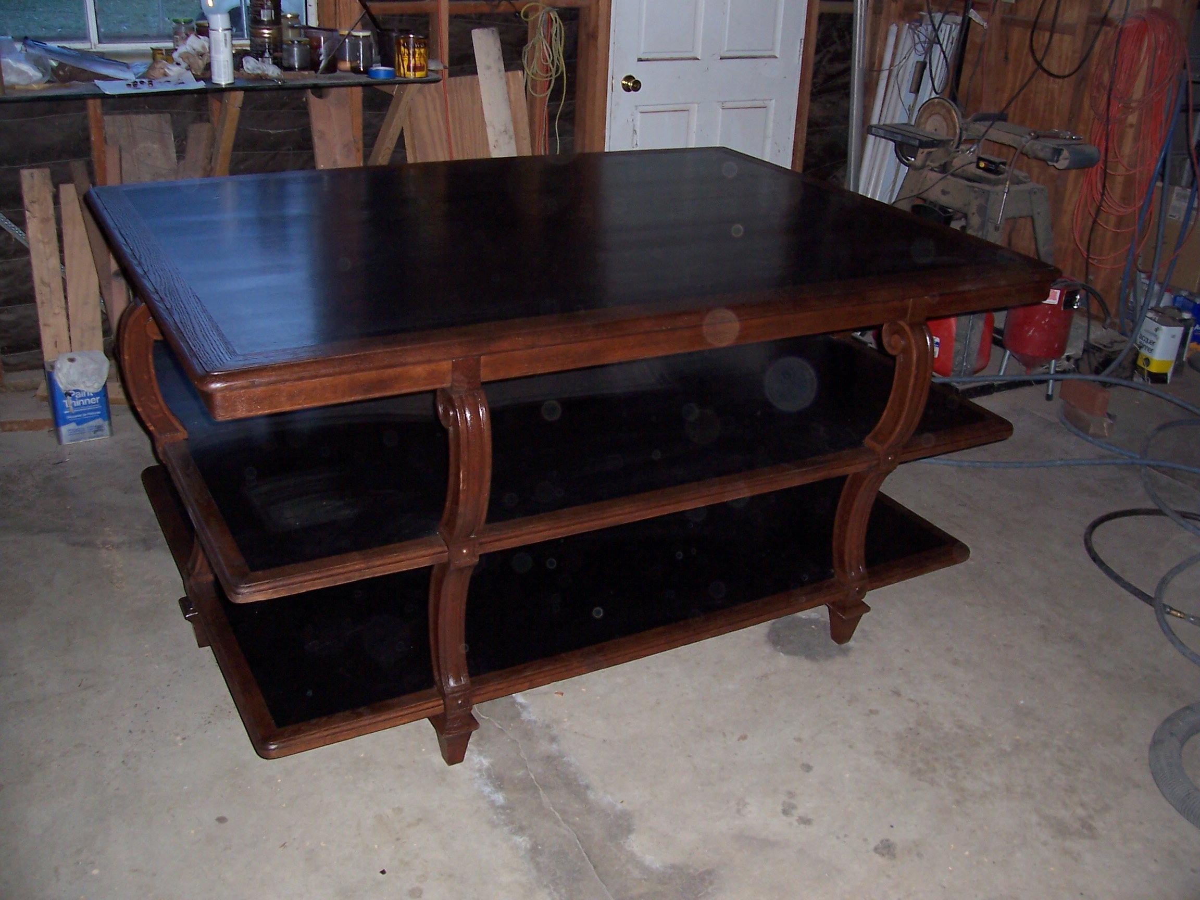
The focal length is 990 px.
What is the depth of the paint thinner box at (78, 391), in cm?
300.8
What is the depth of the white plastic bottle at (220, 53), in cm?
297.7
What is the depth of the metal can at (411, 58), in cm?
332.4
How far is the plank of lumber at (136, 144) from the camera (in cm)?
327.0
